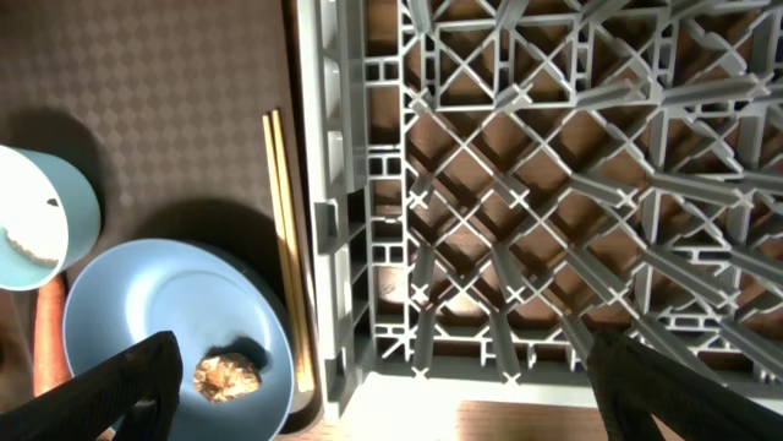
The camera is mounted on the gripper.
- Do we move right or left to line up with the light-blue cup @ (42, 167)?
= left
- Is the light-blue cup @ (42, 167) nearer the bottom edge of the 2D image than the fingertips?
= no
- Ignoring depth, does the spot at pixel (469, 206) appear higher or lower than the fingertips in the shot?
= higher
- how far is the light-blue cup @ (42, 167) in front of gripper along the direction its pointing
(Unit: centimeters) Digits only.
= 22.1
